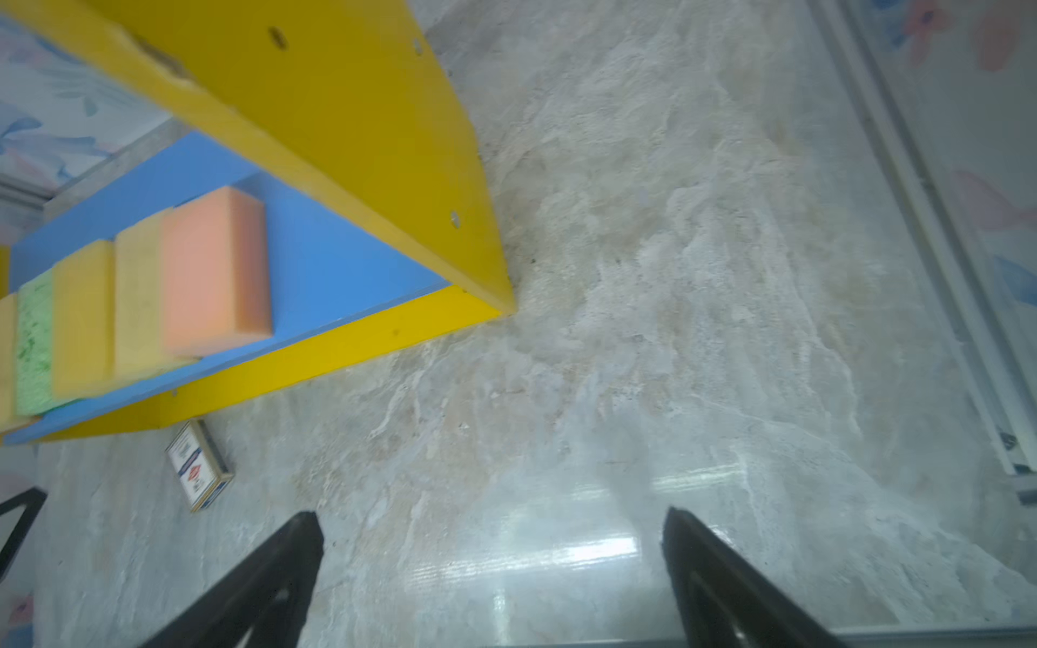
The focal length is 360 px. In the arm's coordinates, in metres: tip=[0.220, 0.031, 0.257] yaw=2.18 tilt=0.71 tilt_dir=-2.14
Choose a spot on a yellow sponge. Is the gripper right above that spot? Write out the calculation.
Yellow sponge: pixel (142, 358)
Where the gripper would land: (573, 432)
Gap right in the picture ≈ -0.296 m
Gap up in the picture ≈ 0.058 m
Picture right, in the arm's axes = (cos(yaw), sin(yaw)) = (cos(2.18), sin(2.18)) = (-0.572, 0.820)
Picture up, in the arm's axes = (-sin(yaw), cos(yaw)) = (-0.820, -0.572)
Move = gap right × picture right + gap up × picture up = -0.296 × (-0.572, 0.820) + 0.058 × (-0.820, -0.572) = (0.122, -0.276) m
New position = tip + move = (0.220, 0.031) + (0.122, -0.276) = (0.342, -0.245) m
Length of the move = √(0.122² + (-0.276)²) = 0.302 m
Lined up (within 0.02 m)? 0.302 ≥ 0.02, so no
